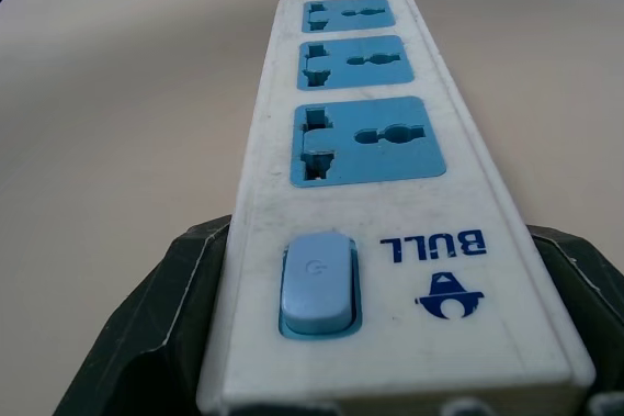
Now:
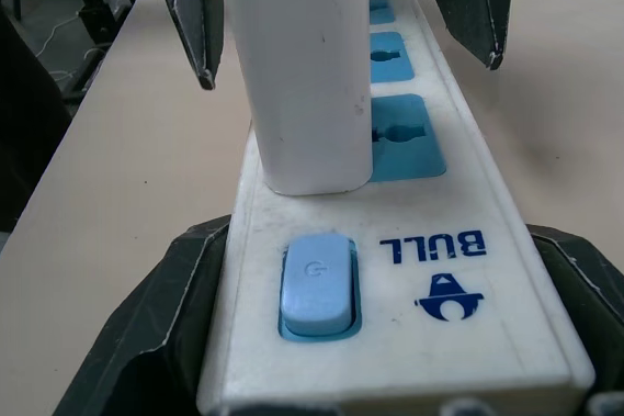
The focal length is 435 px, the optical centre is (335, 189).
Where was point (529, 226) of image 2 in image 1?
on the gripper
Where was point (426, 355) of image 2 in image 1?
moved
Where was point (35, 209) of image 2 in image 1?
out of view
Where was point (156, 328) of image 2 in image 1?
on the gripper
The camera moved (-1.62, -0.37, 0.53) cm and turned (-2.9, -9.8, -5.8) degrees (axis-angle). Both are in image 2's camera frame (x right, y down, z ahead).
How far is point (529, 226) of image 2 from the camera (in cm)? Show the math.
Same point in image 1: it moves with the camera, so can't triangulate
Depth by eye ≈ 8.7 cm
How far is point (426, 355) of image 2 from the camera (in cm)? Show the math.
Same point in image 1: it moved, so can't triangulate
Depth by eye ≈ 6.1 cm
